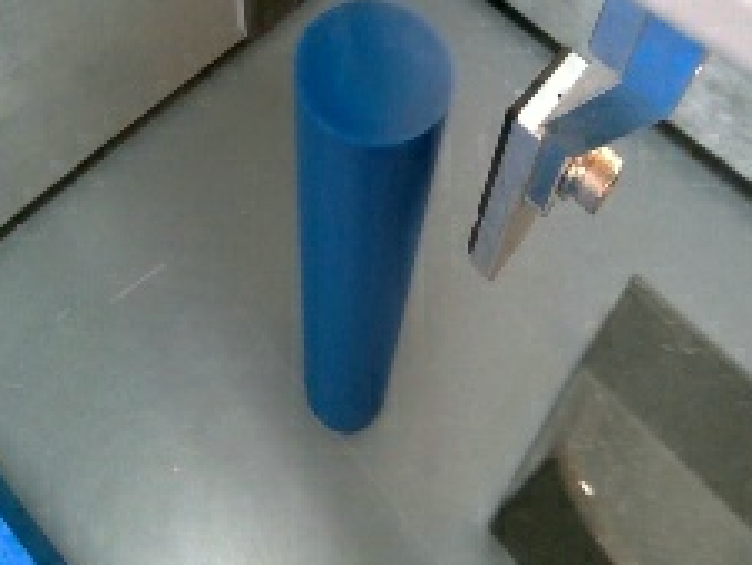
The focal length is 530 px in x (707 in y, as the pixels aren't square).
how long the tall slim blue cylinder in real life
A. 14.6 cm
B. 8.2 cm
A
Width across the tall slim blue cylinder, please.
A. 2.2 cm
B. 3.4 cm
B
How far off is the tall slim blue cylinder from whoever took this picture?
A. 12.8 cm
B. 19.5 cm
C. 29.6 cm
A
